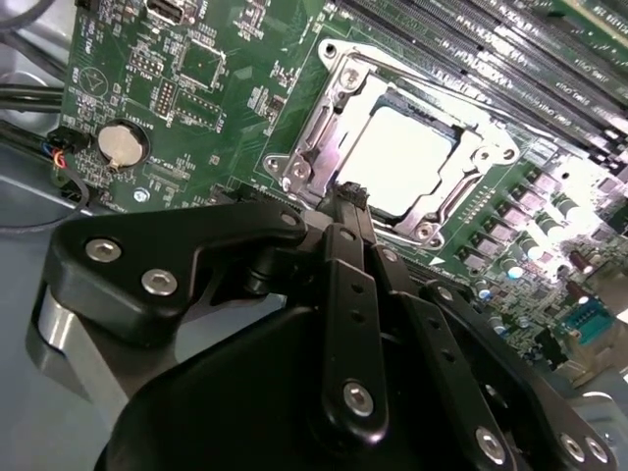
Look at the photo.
Q: The point at x=114, y=125 — depth in millimeters? Number only.
A: 171
Q: Say whether the point at x=379, y=288 sits closer to the lens than the point at x=276, y=181 does.
A: Yes.
Q: Could you check if the cpu cover at x=485, y=152 is closer to the camera than 290 mm?
A: Yes.
Q: Work out how far the point at x=118, y=110 is from the cpu cover at x=485, y=152. Give it in millimeters. Number only.
A: 166
Q: Which of the point at x=471, y=320 and the point at x=237, y=35 is at the front, depth-wise?
A: point at x=471, y=320
Q: If I'm looking through this camera, how far away is the point at x=464, y=352 in millimeters? Number only.
A: 105
Q: how far away is the point at x=118, y=110 from the camera in this shot
Give it in millimeters. Number only.
A: 174
Q: I need the actual distance from the point at x=464, y=352 to the point at x=237, y=35, not the on-screen one. Give it in millimeters. Number only.
A: 142
